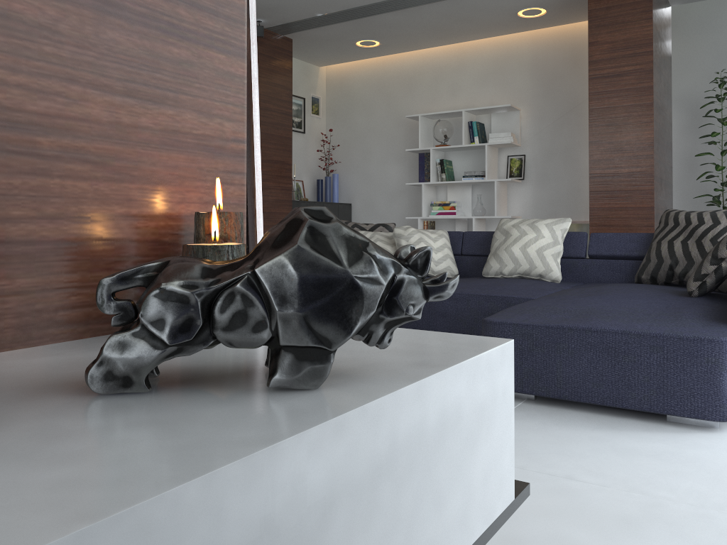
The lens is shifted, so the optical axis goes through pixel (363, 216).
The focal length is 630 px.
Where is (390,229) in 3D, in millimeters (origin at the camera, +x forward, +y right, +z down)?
(4554, 193, 94)

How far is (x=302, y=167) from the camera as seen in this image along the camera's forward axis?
7189 mm

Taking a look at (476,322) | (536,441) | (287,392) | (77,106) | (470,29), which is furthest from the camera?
(470,29)

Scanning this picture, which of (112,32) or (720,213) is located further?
(720,213)

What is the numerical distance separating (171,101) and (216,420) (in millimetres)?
541

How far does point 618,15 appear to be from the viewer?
468 centimetres

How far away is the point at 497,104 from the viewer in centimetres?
640

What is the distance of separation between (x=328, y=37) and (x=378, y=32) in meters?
0.52

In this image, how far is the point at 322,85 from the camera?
7536mm

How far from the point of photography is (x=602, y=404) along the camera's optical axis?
2.11m

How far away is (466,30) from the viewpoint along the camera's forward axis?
6111 mm

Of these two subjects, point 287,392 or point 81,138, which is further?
point 81,138

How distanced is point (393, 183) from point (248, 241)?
6.07 metres

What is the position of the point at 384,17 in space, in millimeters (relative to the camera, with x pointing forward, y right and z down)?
(5719, 191, -1817)

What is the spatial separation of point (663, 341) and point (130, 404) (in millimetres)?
1936

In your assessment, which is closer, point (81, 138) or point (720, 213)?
point (81, 138)

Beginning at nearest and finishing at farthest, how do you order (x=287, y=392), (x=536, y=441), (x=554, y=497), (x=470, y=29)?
1. (x=287, y=392)
2. (x=554, y=497)
3. (x=536, y=441)
4. (x=470, y=29)

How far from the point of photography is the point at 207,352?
660 millimetres

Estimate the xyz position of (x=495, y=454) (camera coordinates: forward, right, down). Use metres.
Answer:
(0.68, 0.14, 0.26)

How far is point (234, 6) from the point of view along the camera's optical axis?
37.6 inches

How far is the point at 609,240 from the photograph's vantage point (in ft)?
12.5

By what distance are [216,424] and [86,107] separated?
48 cm

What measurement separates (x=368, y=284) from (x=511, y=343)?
0.30m
